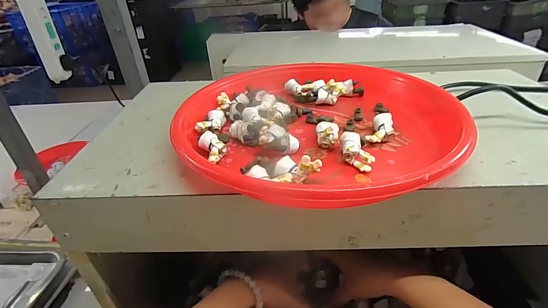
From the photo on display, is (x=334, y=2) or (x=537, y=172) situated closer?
(x=537, y=172)

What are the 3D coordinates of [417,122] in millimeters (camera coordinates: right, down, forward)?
(162, -35, 340)

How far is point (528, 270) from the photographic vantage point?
1.221 ft

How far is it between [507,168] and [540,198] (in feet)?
0.11

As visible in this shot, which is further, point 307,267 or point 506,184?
point 307,267

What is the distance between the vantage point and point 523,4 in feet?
6.86

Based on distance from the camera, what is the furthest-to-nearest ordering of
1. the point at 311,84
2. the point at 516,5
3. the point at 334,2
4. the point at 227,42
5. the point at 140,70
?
the point at 516,5
the point at 334,2
the point at 227,42
the point at 140,70
the point at 311,84

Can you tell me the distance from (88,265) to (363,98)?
1.258ft

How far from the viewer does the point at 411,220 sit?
27.1cm

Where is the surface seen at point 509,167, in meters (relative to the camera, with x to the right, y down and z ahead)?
(0.212, 0.012, 0.272)

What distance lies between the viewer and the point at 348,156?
0.27 m

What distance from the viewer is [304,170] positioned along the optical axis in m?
0.24

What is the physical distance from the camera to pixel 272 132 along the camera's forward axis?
0.31m

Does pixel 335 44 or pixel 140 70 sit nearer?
pixel 140 70

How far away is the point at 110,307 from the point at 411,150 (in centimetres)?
38.6

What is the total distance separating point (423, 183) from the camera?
0.21m

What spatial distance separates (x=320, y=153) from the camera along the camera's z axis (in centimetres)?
29.6

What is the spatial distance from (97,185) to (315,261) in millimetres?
302

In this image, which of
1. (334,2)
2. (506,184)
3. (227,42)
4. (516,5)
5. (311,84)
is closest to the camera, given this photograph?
(506,184)

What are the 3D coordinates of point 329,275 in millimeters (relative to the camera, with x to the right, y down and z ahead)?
(78, 171, 425)

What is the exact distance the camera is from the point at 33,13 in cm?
58.8

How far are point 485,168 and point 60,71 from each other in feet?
2.52

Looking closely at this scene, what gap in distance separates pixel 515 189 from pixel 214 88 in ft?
1.07
